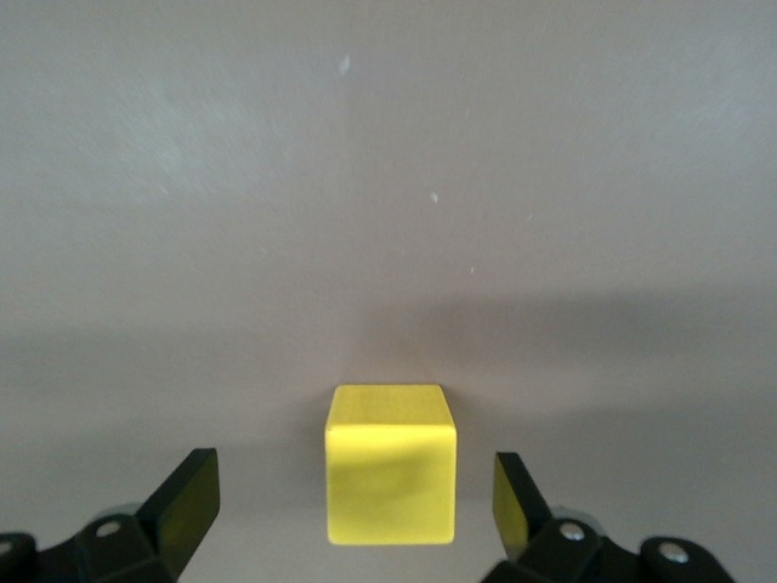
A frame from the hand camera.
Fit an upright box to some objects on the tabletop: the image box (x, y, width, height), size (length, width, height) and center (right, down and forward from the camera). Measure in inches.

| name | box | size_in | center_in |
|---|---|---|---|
| yellow cube | [325, 385, 131, 160] | [1.9, 1.9, 1.9] | [0.1, 2.7, 7.9] |

